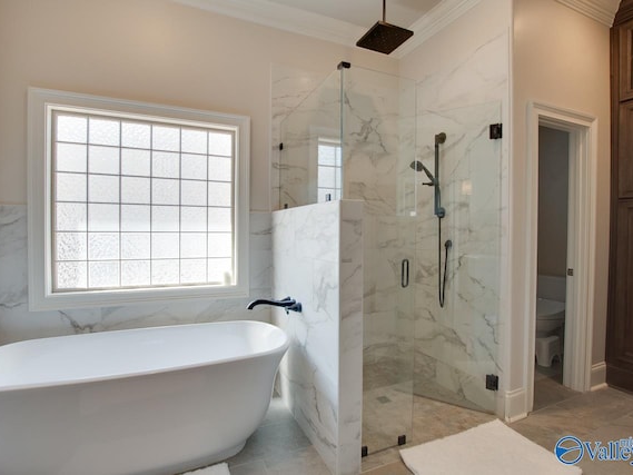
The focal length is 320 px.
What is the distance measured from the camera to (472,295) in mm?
2450

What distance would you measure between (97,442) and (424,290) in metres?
2.32

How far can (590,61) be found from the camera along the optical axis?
2.58m

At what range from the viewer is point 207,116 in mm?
2474

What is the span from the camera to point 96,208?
230 centimetres

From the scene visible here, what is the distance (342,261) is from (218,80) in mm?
1837

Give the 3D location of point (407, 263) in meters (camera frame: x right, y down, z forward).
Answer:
(0.64, 0.18, 2.30)

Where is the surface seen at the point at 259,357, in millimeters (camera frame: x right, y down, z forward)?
(-302, 636, 1706)

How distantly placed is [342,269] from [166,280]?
1571mm

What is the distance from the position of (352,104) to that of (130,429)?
7.21 ft

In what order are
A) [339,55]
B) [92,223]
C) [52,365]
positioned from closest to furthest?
[52,365]
[92,223]
[339,55]

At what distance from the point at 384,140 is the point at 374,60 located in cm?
119

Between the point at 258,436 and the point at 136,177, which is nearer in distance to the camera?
the point at 258,436

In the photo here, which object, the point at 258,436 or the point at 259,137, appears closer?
the point at 258,436

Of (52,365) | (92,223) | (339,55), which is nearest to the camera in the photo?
(52,365)

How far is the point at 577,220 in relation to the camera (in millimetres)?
2570

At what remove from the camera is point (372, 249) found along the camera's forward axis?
2194mm

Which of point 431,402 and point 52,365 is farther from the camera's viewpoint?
point 431,402

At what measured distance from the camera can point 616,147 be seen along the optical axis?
2650 mm

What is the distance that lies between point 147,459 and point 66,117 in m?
2.21

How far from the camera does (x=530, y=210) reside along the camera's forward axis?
2.26 meters

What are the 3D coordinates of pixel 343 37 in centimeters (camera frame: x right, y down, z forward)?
(24, -179, 291)

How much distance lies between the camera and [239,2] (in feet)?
8.23
